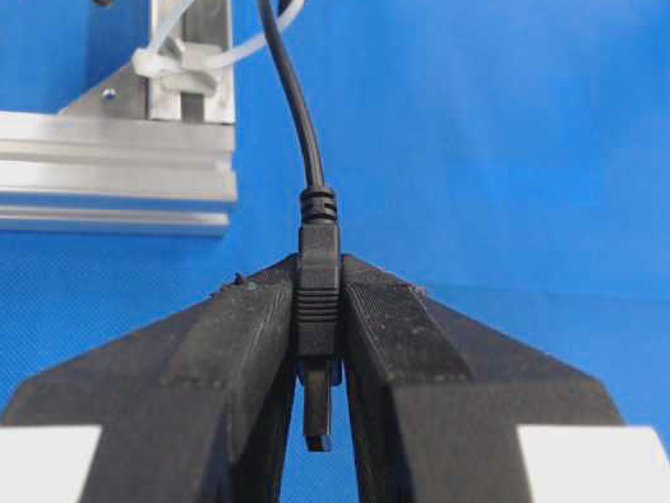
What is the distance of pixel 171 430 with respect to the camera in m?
0.068

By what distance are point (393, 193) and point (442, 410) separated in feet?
0.828

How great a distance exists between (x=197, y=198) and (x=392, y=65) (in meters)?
0.124

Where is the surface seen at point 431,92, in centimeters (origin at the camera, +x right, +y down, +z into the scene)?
(4.1, -6.8, 34.7)

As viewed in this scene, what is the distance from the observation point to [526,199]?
33.6 centimetres

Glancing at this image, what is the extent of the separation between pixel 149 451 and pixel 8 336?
212mm

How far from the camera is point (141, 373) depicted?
0.079m

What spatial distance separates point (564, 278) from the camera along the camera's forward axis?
324mm

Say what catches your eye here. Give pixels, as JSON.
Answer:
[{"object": "wire", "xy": [282, 64]}]

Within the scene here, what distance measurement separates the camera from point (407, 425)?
0.069 m

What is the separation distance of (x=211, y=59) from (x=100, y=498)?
0.236 metres

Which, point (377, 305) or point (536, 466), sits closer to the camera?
point (536, 466)

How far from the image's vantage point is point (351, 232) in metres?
0.308

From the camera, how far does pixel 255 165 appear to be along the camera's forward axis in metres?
0.309

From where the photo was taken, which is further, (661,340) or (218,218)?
(661,340)

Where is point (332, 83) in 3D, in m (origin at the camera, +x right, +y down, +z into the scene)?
(-0.001, -0.069, 0.335)

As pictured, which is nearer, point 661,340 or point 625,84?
point 661,340

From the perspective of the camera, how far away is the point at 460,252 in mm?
317
